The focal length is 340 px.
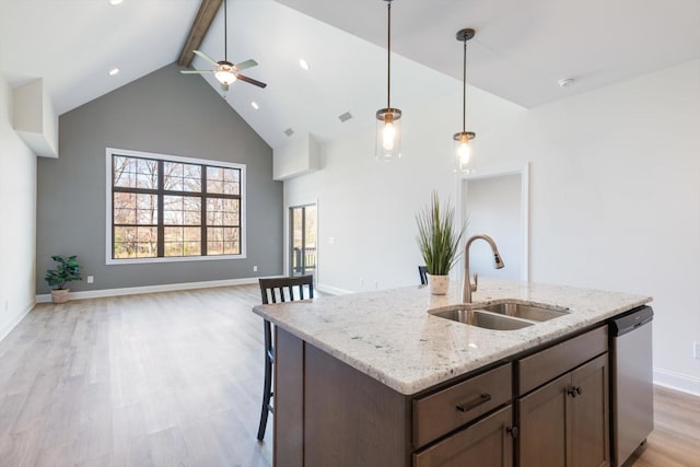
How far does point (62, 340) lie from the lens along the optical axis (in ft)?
13.2

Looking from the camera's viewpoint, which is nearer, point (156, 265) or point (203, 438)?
point (203, 438)

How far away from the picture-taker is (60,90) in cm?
522

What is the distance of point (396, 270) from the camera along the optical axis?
17.8 ft

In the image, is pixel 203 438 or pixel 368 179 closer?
pixel 203 438

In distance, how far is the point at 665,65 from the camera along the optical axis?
2795mm

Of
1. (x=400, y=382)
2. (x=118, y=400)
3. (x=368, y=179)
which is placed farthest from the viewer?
(x=368, y=179)

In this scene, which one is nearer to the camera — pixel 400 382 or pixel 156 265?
pixel 400 382

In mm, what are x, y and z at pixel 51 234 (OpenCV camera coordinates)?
(-5339, 20, 6152)

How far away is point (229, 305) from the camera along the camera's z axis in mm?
5902

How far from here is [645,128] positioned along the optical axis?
117 inches

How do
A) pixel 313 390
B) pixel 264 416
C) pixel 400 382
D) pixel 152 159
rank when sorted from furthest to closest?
pixel 152 159 > pixel 264 416 > pixel 313 390 > pixel 400 382

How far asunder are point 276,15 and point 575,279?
5.16 m

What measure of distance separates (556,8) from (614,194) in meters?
1.90

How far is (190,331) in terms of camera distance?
4.38m

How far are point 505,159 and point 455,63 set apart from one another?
1.71m

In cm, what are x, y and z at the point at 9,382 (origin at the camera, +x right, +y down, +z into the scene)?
(-287, 125, 289)

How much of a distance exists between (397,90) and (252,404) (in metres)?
4.35

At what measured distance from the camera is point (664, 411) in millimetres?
2479

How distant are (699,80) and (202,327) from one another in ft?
18.5

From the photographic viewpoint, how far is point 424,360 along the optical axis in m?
1.05

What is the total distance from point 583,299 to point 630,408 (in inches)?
23.2

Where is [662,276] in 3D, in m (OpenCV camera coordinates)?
(2.63, 0.36, 2.90)
